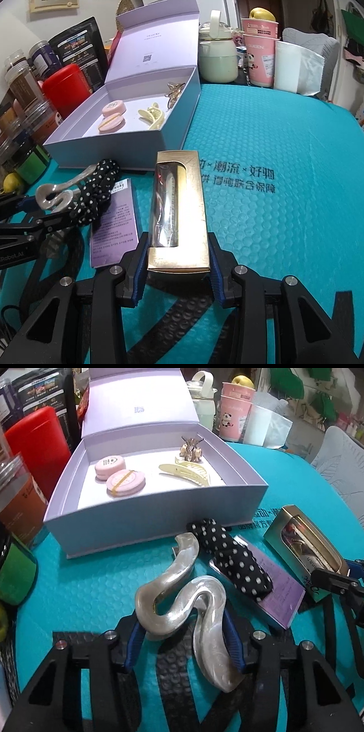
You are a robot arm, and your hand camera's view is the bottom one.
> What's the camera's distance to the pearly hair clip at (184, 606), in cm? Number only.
10.2
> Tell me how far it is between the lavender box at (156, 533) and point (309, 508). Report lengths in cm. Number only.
26.6
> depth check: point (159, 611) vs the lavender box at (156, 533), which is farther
lavender box at (156, 533)
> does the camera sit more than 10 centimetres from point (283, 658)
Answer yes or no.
no
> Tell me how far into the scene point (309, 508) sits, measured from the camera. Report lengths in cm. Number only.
23.5
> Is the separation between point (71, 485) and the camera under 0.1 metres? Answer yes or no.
no
